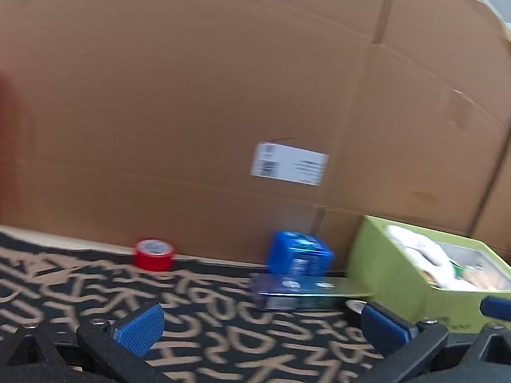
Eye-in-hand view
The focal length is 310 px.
Would rotating the camera to the left push the red tape roll further from the centre of view?
no
Should a centred tool travel away from or towards the right side of the frame to grab the red tape roll?
away from
